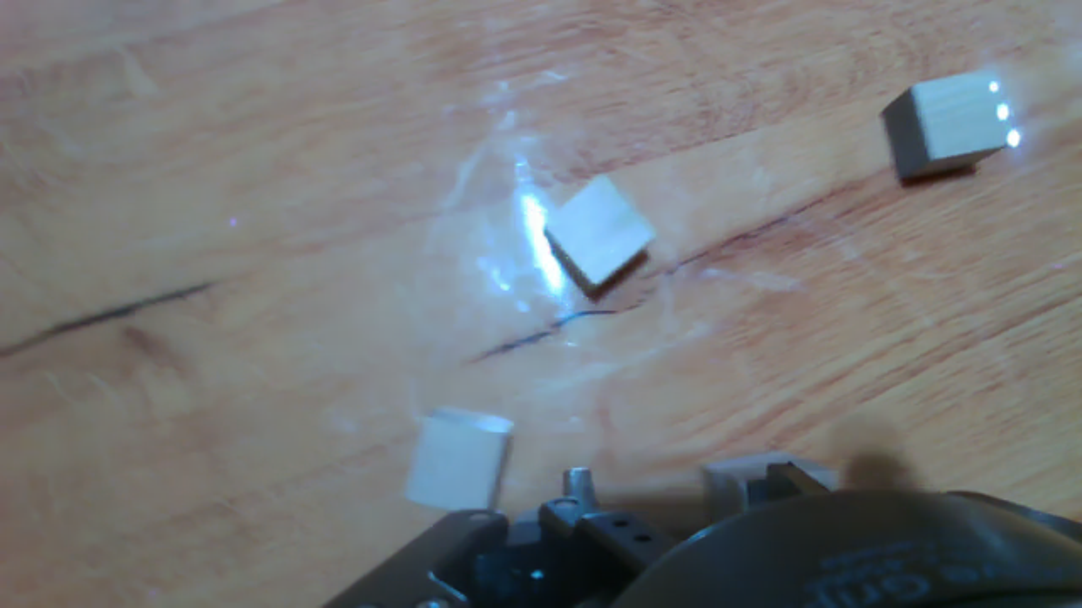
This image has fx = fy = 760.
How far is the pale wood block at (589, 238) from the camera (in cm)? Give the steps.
True size ~ 3.0 cm
Edges: (565, 259), (630, 204)
Apparent size = sqrt((630 - 565)**2 + (259 - 204)**2) = 85 px
Depth = focal length * true size / apparent size = 760 * 3.0 / 85 = 26.8 cm
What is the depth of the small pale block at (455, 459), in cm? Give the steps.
True size ~ 3.0 cm
Edges: (416, 450), (500, 470)
Apparent size = sqrt((500 - 416)**2 + (470 - 450)**2) = 86 px
Depth = focal length * true size / apparent size = 760 * 3.0 / 86 = 26.5 cm
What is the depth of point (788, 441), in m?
0.297
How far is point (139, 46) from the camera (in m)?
0.311
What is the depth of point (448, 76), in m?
0.310
